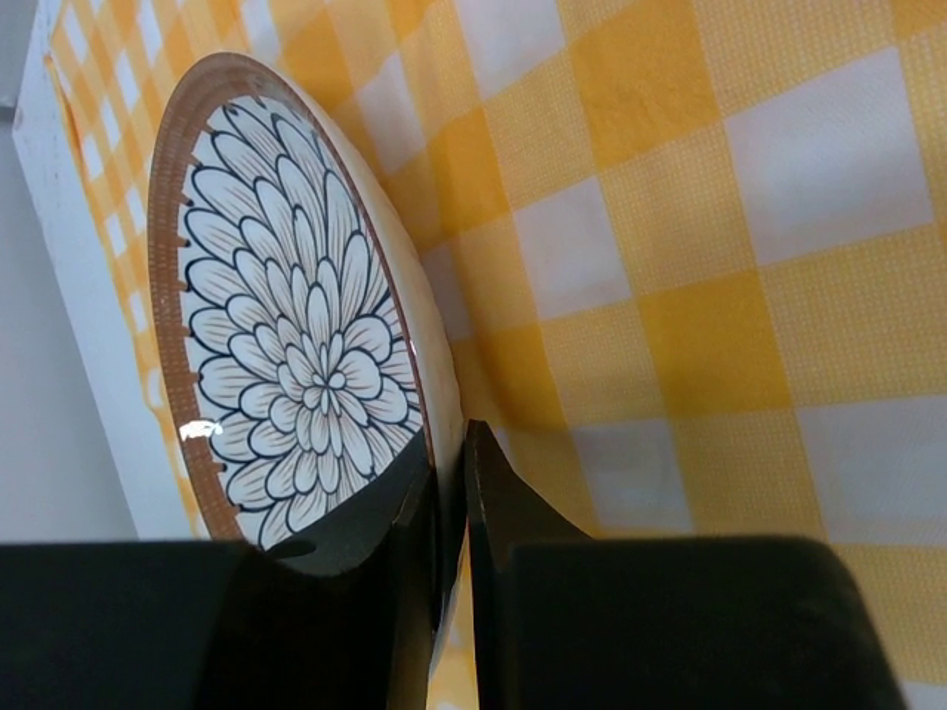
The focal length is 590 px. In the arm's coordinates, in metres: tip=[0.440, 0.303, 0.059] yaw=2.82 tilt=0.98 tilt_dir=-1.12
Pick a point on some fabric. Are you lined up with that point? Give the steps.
Fabric: pixel (672, 206)
Spot straight below the gripper: (495, 421)
Gap right in the image ≈ 0.049 m
Gap up in the image ≈ 0.055 m
Image right, in the arm's axes = (cos(yaw), sin(yaw)) = (cos(2.82), sin(2.82)) = (-0.949, 0.316)
Image up, in the arm's axes = (-sin(yaw), cos(yaw)) = (-0.316, -0.949)
Move = gap right × image right + gap up × image up = 0.049 × (-0.949, 0.316) + 0.055 × (-0.316, -0.949) = (-0.064, -0.037) m
Goal = tip + move = (0.440, 0.303) + (-0.064, -0.037) = (0.376, 0.266) m
Length of the move = √((-0.064)² + (-0.037)²) = 0.074 m
Lined up (within 0.02 m)? 0.074 ≥ 0.02, so no
